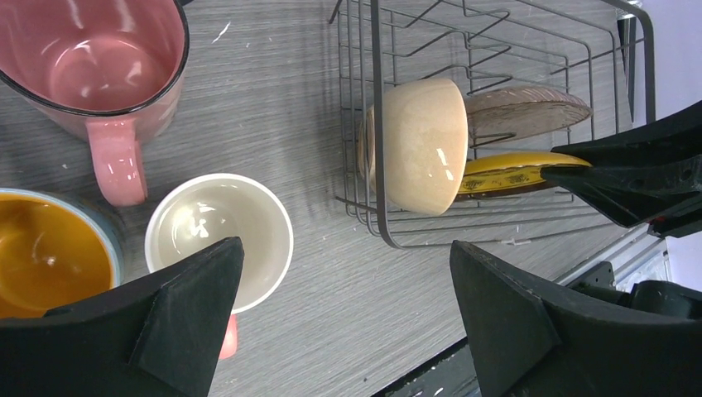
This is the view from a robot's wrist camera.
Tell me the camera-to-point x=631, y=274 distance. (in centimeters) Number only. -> 62.3
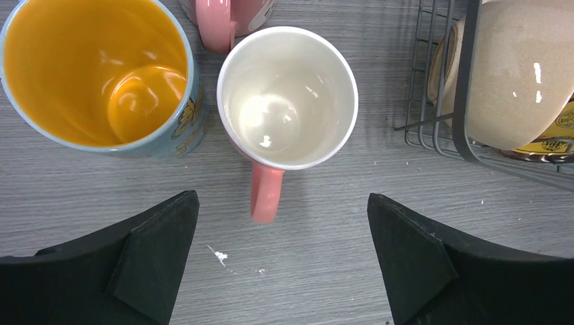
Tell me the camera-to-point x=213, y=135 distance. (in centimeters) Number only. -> 25.7
